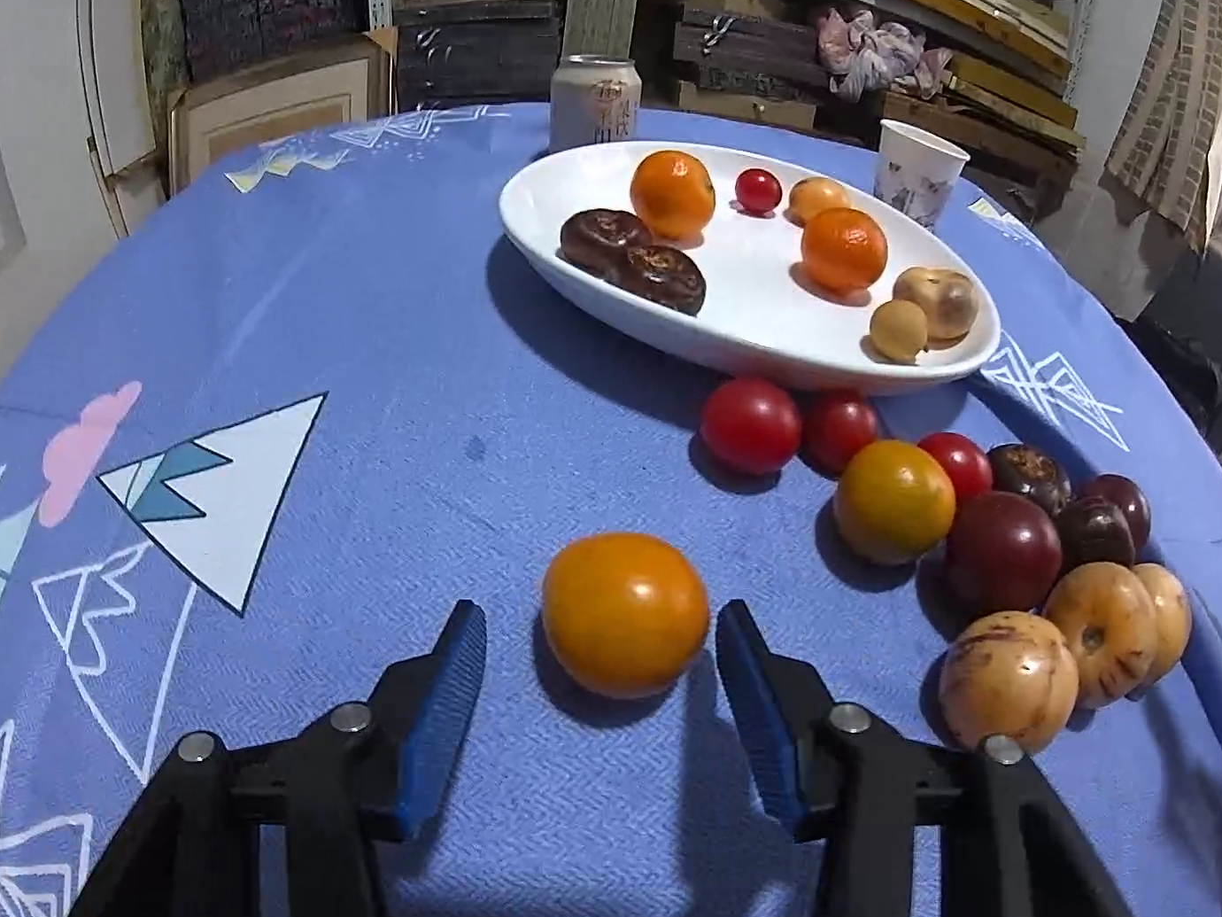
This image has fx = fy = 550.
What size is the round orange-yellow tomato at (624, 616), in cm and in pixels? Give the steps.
Actual size ≈ 3.3 cm
Edge pixels: (541, 616), (709, 616)
Size in the image = 709 − 541 = 168 px
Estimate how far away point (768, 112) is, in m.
1.067
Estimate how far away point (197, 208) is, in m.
0.326
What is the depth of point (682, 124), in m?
0.451
